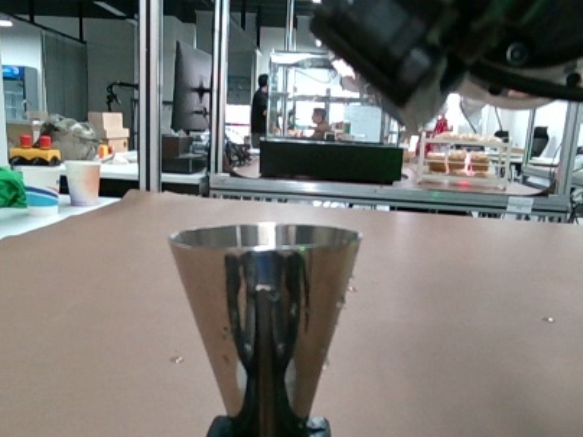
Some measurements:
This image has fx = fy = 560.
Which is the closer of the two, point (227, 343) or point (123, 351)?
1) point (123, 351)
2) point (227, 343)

2)

